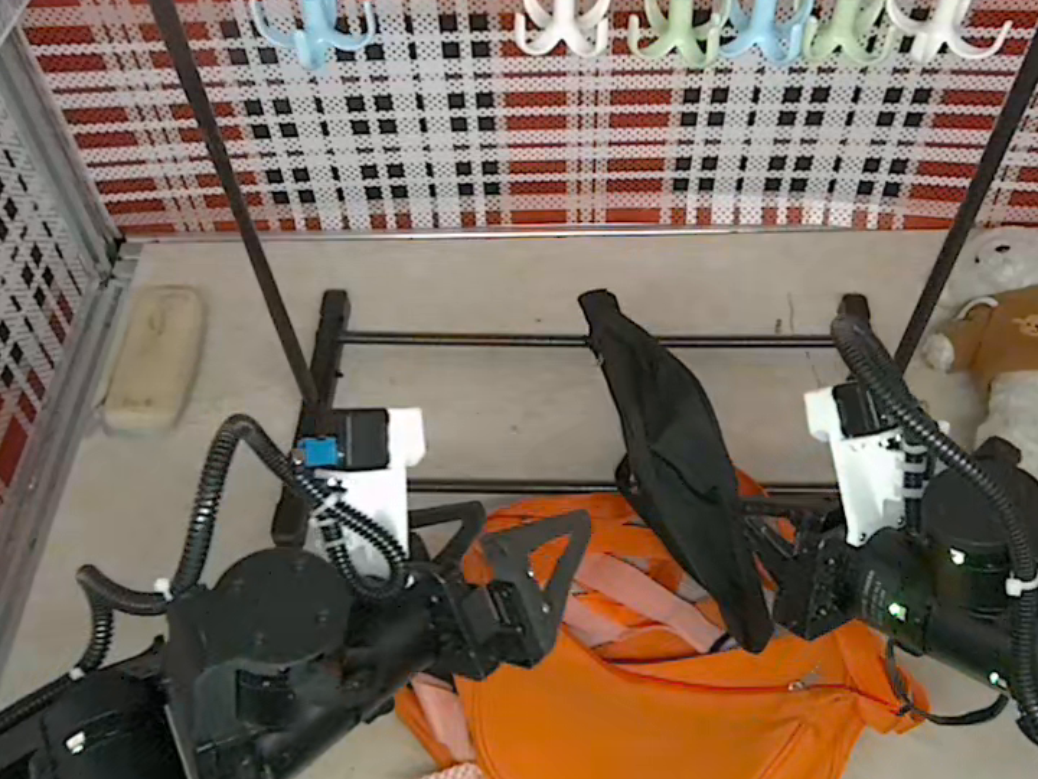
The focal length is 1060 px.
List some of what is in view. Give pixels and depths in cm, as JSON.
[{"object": "beige glasses case", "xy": [163, 329], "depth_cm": 110.0}]
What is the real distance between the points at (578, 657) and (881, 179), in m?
0.694
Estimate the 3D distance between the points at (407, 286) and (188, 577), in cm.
76.9
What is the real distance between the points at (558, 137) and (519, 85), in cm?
9.0
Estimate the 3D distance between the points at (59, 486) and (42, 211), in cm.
31.8
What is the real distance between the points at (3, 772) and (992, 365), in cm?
90.8
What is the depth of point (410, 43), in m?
1.090
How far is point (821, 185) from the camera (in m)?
1.261
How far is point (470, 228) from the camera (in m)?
1.291
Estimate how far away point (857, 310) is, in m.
1.148
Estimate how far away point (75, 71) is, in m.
1.097
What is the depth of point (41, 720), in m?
0.460
